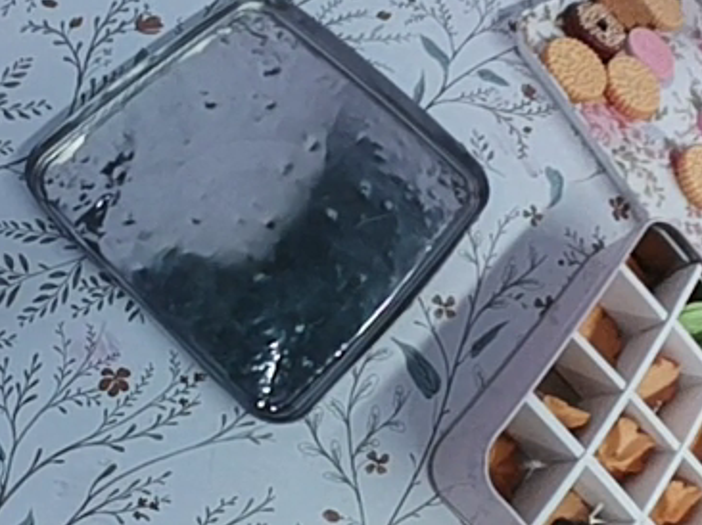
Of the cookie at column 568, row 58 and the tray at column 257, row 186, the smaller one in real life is the cookie.
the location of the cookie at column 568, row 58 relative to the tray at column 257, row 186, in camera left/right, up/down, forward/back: 201 millimetres to the right, 91 millimetres up and 55 millimetres forward
